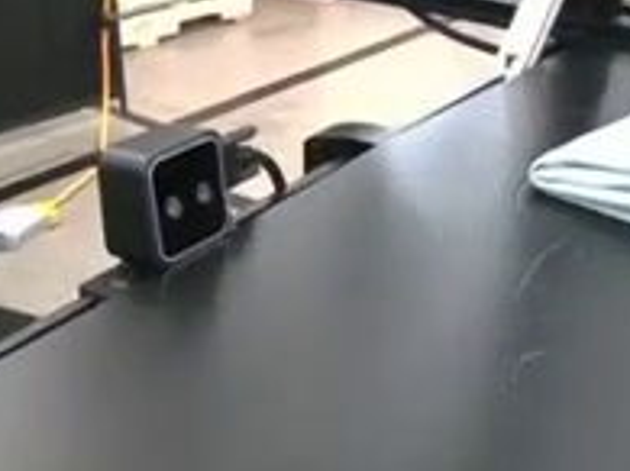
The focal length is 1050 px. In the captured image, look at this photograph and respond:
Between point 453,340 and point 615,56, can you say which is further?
point 615,56

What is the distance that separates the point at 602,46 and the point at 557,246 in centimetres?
32.0

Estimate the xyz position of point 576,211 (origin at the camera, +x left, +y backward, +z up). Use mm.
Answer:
(-125, -493, 11)

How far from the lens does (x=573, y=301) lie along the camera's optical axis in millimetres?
413

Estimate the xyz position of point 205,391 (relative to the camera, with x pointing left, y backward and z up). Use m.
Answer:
(0.037, -0.353, -0.053)

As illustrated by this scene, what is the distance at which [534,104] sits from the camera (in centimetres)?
62.2

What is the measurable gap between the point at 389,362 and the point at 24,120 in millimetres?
2481

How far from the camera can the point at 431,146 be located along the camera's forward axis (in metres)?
0.559

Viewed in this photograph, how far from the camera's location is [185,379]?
358 mm

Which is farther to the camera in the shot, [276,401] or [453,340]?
[453,340]

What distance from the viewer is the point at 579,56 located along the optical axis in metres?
0.709

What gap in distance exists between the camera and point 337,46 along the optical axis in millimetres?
3497

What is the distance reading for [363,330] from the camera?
39.0 cm

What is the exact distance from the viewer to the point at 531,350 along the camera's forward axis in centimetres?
38.0

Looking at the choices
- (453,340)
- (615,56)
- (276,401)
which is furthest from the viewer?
(615,56)

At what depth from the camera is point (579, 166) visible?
1.641ft

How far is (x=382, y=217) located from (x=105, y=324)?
146mm

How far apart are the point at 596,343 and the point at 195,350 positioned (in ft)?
0.488

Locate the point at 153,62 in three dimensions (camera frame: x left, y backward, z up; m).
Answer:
(0.479, -3.283, 0.509)

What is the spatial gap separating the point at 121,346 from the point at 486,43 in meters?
0.531

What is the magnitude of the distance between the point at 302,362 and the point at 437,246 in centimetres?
11.0

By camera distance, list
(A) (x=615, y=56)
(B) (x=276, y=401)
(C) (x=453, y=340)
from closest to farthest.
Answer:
(B) (x=276, y=401), (C) (x=453, y=340), (A) (x=615, y=56)
